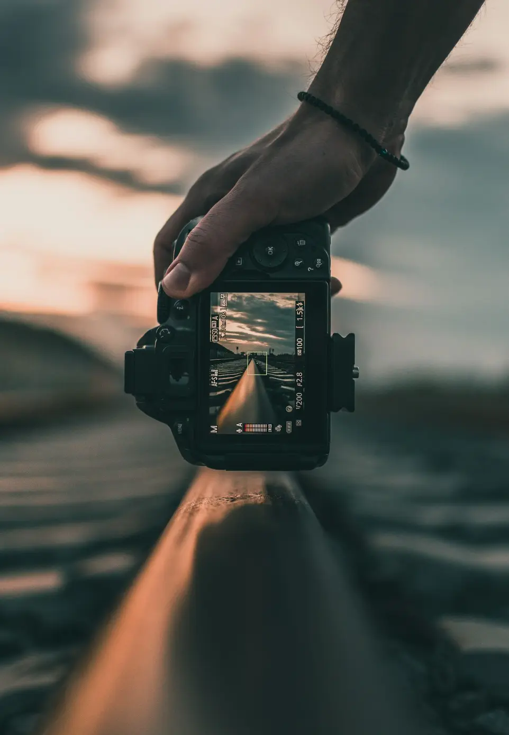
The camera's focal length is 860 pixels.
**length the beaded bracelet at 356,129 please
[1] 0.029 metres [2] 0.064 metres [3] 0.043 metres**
2

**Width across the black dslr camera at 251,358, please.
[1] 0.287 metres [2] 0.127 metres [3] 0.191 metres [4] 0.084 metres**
2

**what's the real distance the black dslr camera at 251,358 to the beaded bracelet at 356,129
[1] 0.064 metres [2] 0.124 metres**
2

